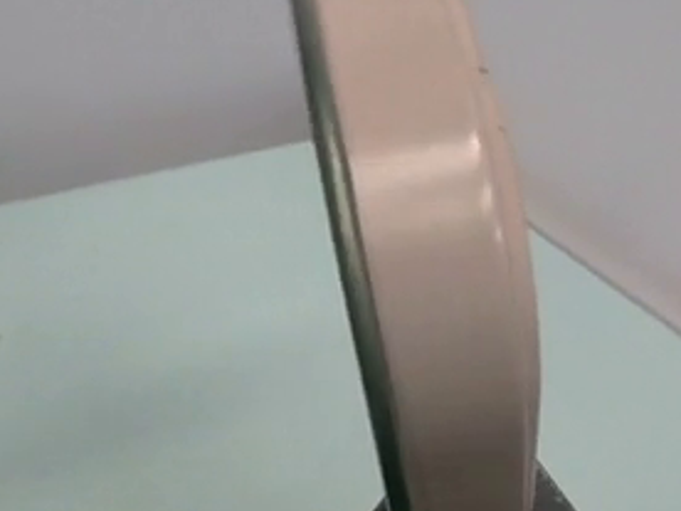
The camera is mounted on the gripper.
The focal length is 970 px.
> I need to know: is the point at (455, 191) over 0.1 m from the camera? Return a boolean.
False
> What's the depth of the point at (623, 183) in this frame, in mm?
About 663 mm
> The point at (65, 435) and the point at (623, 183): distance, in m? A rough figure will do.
About 0.41 m
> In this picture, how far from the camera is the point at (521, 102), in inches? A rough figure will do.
About 28 in
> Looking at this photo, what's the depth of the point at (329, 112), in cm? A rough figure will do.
About 7 cm
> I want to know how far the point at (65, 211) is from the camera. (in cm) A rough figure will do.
About 61 cm
